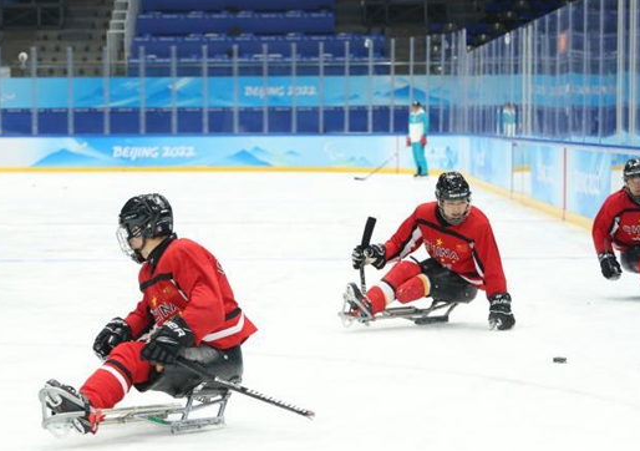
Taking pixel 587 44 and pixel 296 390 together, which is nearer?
pixel 296 390

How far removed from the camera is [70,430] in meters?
5.03

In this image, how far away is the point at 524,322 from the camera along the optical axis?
8412mm

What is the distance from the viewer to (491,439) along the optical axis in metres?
5.16

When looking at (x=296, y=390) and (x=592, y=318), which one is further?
(x=592, y=318)

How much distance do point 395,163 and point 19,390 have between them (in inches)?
985

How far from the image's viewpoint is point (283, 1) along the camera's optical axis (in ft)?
126

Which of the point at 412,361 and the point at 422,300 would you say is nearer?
the point at 412,361

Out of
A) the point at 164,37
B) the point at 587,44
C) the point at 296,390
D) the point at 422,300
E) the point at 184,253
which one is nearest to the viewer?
the point at 184,253

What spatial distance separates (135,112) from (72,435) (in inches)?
1028

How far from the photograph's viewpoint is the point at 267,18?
37387mm

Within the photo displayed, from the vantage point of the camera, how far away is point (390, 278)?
321 inches

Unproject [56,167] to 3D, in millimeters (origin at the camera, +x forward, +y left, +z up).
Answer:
(31005, 5547, 1219)

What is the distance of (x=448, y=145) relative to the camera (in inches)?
1185

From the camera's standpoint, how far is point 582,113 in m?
16.2

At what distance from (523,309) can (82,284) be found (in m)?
3.20

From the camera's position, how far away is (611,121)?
14554 mm

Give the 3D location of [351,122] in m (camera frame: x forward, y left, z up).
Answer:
(30.88, -0.66, 2.14)

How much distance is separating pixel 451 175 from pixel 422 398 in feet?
7.69

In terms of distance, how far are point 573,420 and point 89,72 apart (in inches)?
1031

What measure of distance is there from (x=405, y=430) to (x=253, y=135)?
26145mm

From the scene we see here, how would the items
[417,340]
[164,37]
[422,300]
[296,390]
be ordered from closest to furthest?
[296,390], [417,340], [422,300], [164,37]

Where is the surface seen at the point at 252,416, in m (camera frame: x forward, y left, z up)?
(5.59, 0.26, -0.73)
